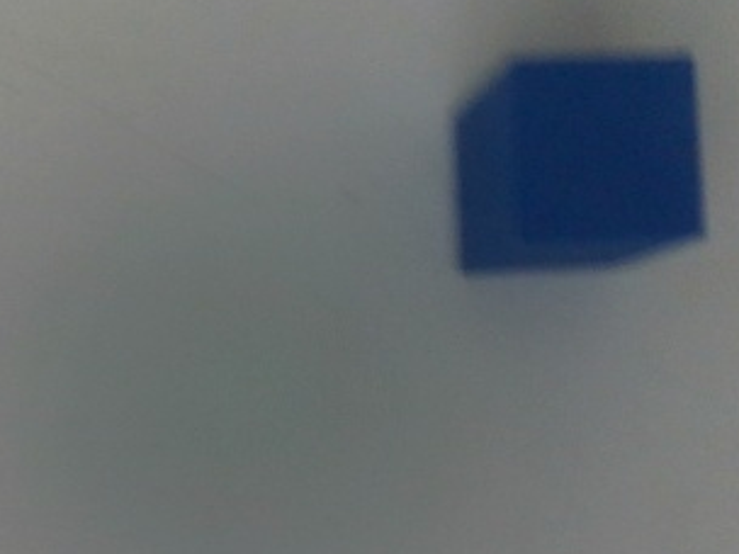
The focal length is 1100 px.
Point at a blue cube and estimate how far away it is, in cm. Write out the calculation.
Position in the image: (579, 161)
Endpoints: (456, 167), (698, 153)
Size in the image = sqrt((698 - 456)^2 + (167 - 153)^2) = 242 px
Actual size: about 6.4 cm
Distance = focal length * actual size / size in the image = 1100 * 6.4 / 242 = 29.1 cm
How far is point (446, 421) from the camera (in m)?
0.320
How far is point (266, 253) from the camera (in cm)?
31.6
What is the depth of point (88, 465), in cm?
31.1
